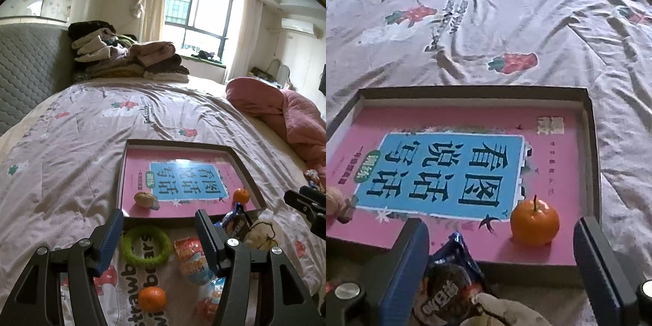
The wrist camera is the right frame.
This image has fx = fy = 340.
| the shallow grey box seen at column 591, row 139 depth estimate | 33.1 cm |
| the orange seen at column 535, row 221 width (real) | 3.9 cm |
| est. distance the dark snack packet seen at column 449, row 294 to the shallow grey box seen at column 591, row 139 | 20.6 cm |
